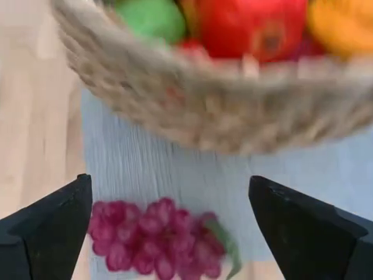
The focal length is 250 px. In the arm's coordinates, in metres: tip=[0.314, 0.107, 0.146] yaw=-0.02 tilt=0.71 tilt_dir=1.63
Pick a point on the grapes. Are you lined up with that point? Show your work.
Grapes: pixel (156, 232)
Spot straight below the gripper: (171, 209)
Error right in the picture ≈ -0.014 m
Error up in the picture ≈ -0.019 m
Picture right, in the arm's axes = (cos(yaw), sin(yaw)) = (cos(-0.02), sin(-0.02)) = (1.000, -0.020)
Picture up, in the arm's axes = (-sin(yaw), cos(yaw)) = (0.020, 1.000)
Move = error right × picture right + error up × picture up = -0.014 × (1.000, -0.020) + (-0.019) × (0.020, 1.000) = (-0.014, -0.019) m
New position = tip + move = (0.314, 0.107) + (-0.014, -0.019) = (0.300, 0.088) m
Length of the move = √((-0.014)² + (-0.019)²) = 0.024 m
Lined up (within 0.02 m)? 0.024 ≥ 0.02, so no
